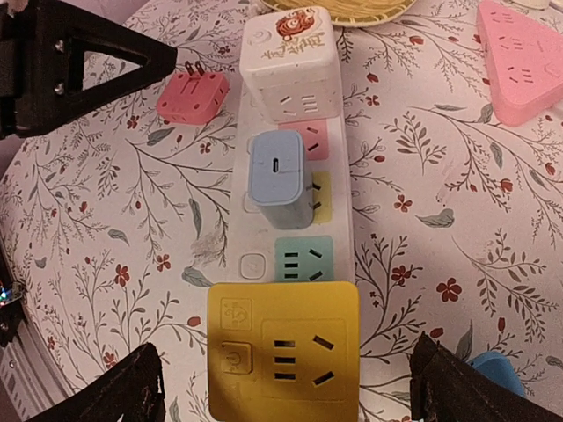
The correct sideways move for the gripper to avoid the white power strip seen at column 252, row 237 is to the right.
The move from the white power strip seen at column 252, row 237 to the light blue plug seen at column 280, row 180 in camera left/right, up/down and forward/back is 1.7 centimeters right, 3.1 centimeters up and 3.9 centimeters back.
